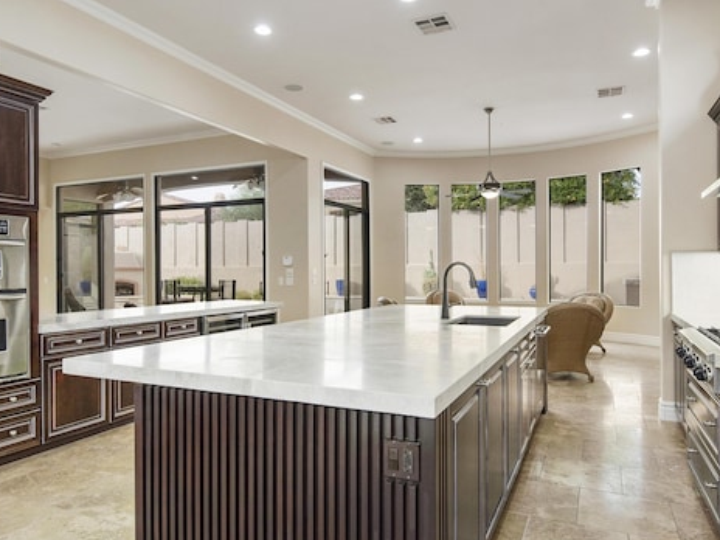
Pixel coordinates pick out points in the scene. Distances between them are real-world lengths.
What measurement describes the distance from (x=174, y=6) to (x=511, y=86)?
367 centimetres

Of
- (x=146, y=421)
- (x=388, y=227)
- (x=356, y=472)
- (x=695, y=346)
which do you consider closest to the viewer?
(x=356, y=472)

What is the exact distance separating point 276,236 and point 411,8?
3.80 m

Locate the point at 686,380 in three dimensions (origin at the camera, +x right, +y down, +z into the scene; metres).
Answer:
(2.04, 0.69, 3.14)

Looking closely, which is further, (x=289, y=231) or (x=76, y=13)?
(x=289, y=231)

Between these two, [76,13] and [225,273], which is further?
[225,273]

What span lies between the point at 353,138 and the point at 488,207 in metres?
2.84

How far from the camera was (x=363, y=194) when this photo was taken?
9328mm

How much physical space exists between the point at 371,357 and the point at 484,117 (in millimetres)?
6017

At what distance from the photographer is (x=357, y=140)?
28.0 feet

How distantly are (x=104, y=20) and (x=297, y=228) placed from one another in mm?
3385

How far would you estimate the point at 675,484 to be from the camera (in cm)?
292

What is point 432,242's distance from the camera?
9712 millimetres

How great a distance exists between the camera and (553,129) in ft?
25.8

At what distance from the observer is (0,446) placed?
3.33 m

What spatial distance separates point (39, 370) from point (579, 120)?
7150 mm

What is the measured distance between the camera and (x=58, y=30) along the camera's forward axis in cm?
392

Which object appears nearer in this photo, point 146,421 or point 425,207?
point 146,421

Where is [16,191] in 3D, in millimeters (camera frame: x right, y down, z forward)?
(-2211, -503, 3381)

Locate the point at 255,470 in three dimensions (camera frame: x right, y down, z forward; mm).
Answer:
(-329, 636, 1619)

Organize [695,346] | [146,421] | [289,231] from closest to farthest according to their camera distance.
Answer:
[146,421], [695,346], [289,231]

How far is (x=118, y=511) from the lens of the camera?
2.71 meters

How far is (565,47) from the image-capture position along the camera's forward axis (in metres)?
4.90
